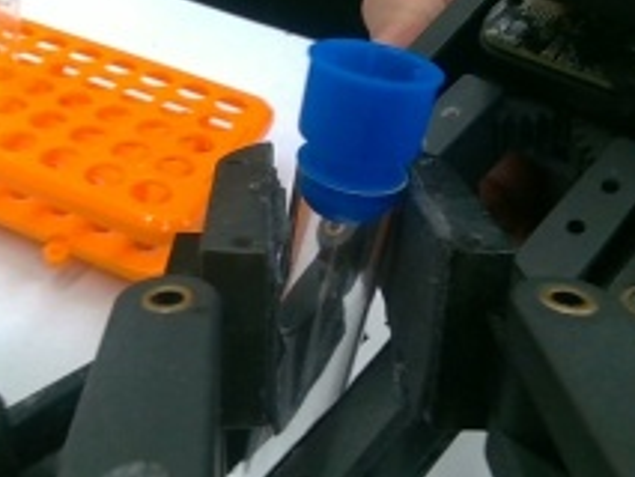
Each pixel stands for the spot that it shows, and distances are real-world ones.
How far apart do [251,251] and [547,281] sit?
0.113 feet

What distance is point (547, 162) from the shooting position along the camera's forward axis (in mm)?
137

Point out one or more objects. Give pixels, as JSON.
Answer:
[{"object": "clear tube", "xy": [341, 281]}]

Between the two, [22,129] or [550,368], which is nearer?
[550,368]

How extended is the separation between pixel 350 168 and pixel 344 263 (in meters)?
0.014

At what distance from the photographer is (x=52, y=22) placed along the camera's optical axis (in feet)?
1.532

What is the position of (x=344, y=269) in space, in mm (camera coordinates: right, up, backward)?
(4, -4, -92)

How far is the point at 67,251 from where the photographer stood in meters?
0.278

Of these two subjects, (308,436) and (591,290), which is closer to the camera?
(591,290)

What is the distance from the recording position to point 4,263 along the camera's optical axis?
28.6cm

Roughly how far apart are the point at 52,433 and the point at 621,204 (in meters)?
0.092

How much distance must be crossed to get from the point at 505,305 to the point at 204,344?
0.037 metres

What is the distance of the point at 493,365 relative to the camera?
8.1 cm

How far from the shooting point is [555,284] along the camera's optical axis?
0.078 metres

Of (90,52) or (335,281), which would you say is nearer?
(335,281)

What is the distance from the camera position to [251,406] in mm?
81

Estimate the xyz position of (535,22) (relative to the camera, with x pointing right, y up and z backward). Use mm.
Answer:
(42, 42, -128)

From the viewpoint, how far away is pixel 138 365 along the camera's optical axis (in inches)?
2.41
